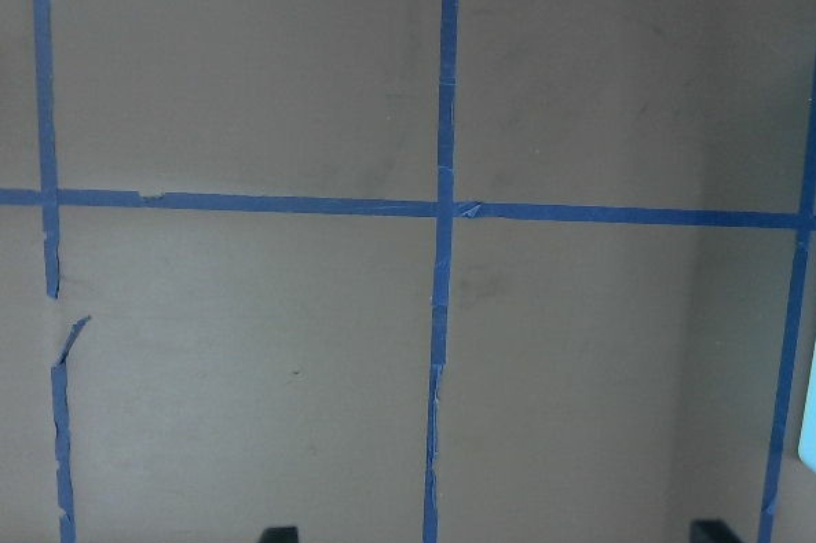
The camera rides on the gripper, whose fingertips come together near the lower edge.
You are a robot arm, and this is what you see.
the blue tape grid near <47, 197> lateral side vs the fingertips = Left
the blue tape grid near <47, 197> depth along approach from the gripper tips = 0.247 m
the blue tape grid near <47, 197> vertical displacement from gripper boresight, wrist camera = Up: 0.099 m
